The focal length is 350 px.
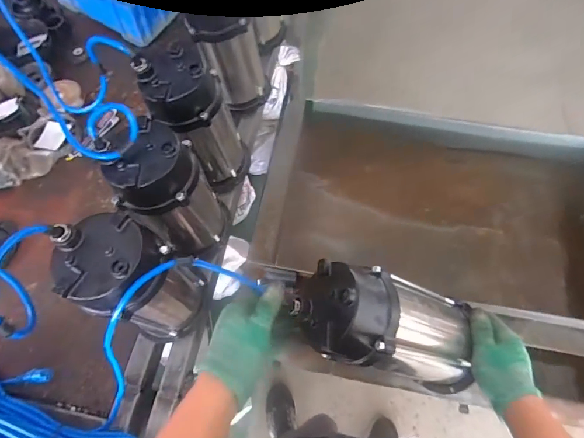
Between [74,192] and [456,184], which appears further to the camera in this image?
[456,184]

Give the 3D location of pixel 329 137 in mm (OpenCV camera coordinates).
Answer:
(92, -202, 865)

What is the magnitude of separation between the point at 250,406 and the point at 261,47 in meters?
1.081

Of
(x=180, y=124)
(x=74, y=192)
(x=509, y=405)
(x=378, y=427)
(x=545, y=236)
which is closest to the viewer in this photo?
(x=509, y=405)

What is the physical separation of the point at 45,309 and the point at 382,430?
1.084 m

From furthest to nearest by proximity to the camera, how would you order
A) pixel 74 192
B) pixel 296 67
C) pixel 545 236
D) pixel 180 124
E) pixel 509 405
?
pixel 296 67 > pixel 545 236 > pixel 74 192 > pixel 180 124 > pixel 509 405

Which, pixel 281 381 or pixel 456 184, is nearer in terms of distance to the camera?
pixel 456 184

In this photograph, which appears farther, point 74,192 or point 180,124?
point 74,192

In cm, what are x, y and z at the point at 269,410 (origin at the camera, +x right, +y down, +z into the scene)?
(-7.9, 67.0, 121.9)

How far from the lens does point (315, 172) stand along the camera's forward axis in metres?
0.890

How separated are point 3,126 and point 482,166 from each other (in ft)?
3.599

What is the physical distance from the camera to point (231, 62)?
0.722 m

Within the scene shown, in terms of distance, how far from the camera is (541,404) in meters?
0.400

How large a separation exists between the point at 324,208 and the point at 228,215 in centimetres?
27.6

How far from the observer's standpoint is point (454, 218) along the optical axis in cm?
88.0

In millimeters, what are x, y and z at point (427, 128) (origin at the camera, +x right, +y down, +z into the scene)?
(328, -219, 843)

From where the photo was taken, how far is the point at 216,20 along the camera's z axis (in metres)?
0.618

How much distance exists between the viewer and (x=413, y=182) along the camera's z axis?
0.891 metres

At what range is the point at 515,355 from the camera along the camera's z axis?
0.459 metres

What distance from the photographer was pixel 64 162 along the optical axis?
0.745m

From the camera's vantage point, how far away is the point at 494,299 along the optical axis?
2.791 feet

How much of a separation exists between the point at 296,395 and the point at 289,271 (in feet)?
2.656

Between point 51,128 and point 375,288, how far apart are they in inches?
31.27
